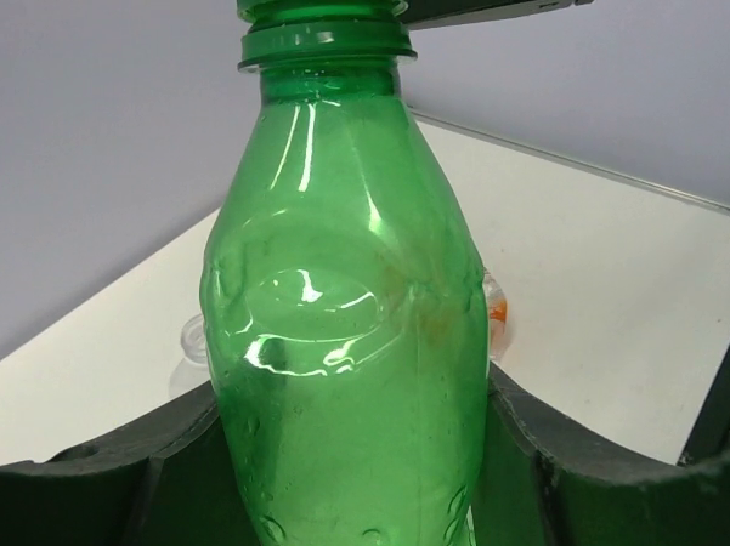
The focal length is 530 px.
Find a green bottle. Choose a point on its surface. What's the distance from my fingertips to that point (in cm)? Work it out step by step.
Where the fingertips would meet: at (372, 357), depth ≈ 14.9 cm
Green bottle: at (345, 306), depth ≈ 8.4 cm
Ahead = object depth - fingertip depth = 8.4 - 14.9 = -6.5 cm
Right of the fingertips ≈ -0.2 cm
Down from the fingertips ≈ -1.6 cm
Total distance = sqrt(ahead^2 + right^2 + down^2) = sqrt((-6.5)^2 + (-0.2)^2 + (-1.6)^2) = 6.7 cm
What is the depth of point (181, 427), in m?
0.09
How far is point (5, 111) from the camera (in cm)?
54.9
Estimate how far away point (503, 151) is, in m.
0.86
